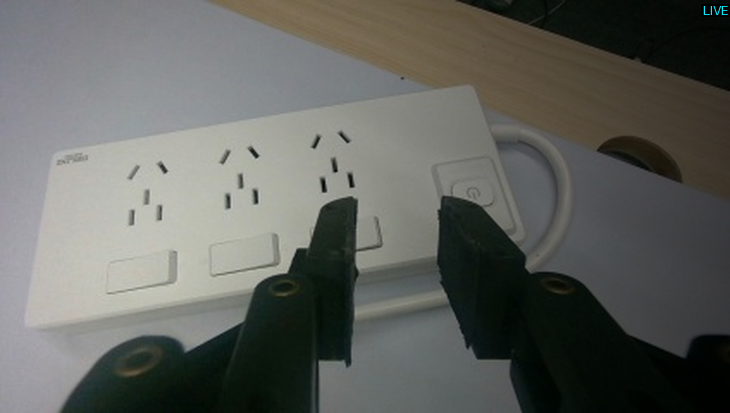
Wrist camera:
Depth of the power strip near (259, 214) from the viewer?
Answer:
6.6 in
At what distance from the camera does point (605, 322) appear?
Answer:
2.6 in
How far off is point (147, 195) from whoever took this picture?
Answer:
6.8 in
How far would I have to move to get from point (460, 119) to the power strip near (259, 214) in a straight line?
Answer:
4.1 in
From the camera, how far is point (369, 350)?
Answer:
6.5 in
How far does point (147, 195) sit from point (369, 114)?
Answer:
4.4 in
